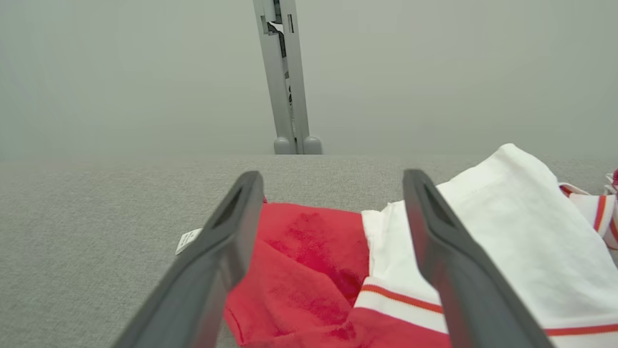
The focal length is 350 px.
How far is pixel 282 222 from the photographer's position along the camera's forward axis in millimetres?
237

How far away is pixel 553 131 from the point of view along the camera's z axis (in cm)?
68.3

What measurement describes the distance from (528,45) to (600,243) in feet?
1.845

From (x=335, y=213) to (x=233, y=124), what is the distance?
2.018 feet

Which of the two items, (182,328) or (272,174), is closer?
(182,328)

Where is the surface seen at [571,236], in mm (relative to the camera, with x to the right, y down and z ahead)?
(143, 34, 189)

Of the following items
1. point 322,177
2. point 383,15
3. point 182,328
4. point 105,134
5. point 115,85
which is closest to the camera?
point 182,328

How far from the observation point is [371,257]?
0.198 metres

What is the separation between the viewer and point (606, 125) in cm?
66.0

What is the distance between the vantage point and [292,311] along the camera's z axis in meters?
0.188

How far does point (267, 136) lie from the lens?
81.0 cm

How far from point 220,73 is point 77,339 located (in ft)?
1.979

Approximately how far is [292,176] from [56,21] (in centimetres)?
72.0

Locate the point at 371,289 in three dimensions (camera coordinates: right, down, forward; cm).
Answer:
(3.1, 5.8, 18.1)

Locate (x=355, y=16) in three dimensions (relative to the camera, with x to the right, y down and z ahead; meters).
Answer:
(0.087, -0.293, 0.644)

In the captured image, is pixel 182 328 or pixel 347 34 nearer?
pixel 182 328

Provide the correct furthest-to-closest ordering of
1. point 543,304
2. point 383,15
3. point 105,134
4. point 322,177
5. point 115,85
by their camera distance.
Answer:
point 105,134 → point 115,85 → point 383,15 → point 322,177 → point 543,304

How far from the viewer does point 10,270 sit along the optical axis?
12.09 inches

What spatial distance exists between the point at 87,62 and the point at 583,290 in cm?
93.9

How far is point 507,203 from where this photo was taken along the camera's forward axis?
0.215 meters

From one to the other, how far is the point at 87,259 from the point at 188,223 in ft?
0.281

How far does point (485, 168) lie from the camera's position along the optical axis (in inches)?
9.01

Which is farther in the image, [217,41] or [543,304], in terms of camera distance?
[217,41]
